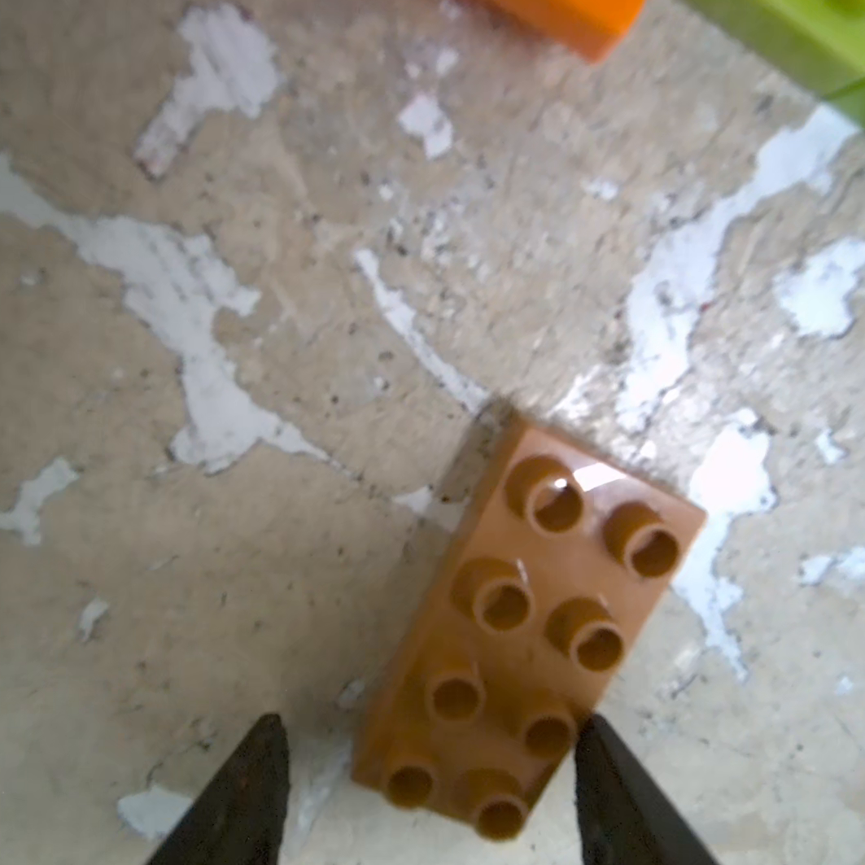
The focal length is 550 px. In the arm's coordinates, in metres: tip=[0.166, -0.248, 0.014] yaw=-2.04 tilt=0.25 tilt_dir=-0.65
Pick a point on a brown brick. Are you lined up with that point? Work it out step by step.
Brown brick: pixel (524, 625)
Going straight down, the gripper lands at: (436, 748)
Offset right in the image ≈ 0.013 m
Offset up in the image ≈ 0.026 m
Image right, in the arm's axes = (cos(yaw), sin(yaw)) = (cos(-2.04), sin(-2.04)) = (-0.452, -0.892)
Image up, in the arm's axes = (-sin(yaw), cos(yaw)) = (0.892, -0.452)
Move = offset right × image right + offset up × image up = 0.013 × (-0.452, -0.892) + 0.026 × (0.892, -0.452) = (0.017, -0.023) m
Target = tip + move = (0.166, -0.248) + (0.017, -0.023) = (0.183, -0.271) m
Length of the move = √(0.017² + (-0.023)²) = 0.029 m
Lined up (within 0.02 m)? 0.029 ≥ 0.02, so no
